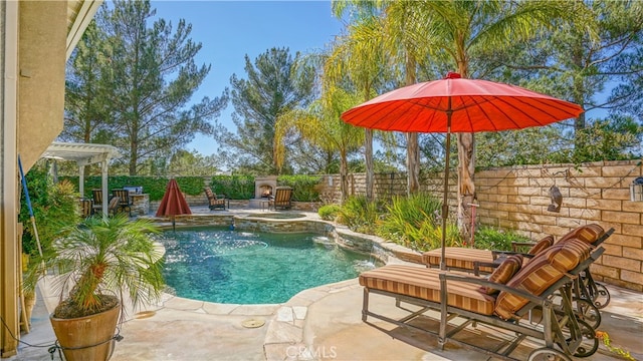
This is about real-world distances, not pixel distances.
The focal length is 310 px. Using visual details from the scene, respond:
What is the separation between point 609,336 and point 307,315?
276cm

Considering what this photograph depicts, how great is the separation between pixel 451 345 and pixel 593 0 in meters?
10.6

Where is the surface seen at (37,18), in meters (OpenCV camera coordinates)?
(-2.55, -1.46, 2.77)

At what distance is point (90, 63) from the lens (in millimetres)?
15414

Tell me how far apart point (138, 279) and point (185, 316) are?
125cm

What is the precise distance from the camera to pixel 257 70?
21.4 metres

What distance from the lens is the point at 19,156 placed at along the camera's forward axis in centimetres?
284

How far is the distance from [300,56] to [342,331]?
962cm

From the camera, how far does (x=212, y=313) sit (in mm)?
3492

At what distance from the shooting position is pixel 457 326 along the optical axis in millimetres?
2955

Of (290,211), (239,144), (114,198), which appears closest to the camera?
(114,198)

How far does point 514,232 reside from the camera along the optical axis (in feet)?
18.5

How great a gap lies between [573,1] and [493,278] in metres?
5.67

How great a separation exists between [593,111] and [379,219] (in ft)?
24.1

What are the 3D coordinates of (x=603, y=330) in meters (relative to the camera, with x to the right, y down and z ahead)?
(2.63, 1.40, 2.88)

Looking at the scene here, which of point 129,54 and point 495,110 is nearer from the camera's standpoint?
point 495,110

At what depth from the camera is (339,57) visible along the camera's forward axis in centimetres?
830

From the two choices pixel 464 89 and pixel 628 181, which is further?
pixel 628 181

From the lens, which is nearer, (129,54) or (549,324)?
(549,324)

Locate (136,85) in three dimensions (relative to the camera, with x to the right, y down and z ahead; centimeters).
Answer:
(-993, -509, 1652)

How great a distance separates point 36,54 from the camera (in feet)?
9.11

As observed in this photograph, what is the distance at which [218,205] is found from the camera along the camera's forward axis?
1394cm

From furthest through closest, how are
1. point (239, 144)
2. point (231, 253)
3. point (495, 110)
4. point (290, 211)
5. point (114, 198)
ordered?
point (239, 144) → point (290, 211) → point (114, 198) → point (231, 253) → point (495, 110)
